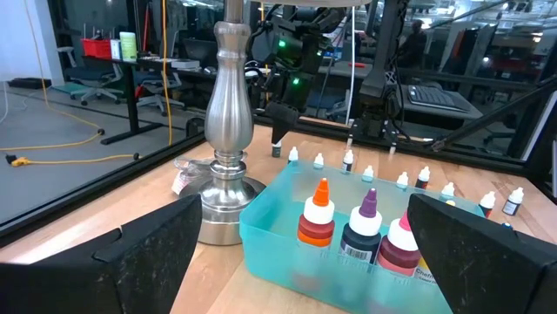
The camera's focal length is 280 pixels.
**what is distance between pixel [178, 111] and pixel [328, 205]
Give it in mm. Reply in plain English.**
I get 3829 mm.

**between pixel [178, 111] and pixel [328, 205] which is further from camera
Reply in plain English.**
Pixel [178, 111] is deeper.

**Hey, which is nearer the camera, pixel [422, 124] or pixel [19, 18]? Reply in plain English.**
pixel [422, 124]

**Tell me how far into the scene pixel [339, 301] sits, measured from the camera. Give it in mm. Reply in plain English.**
275 mm from the camera.

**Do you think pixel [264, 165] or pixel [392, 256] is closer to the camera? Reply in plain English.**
Should be pixel [392, 256].

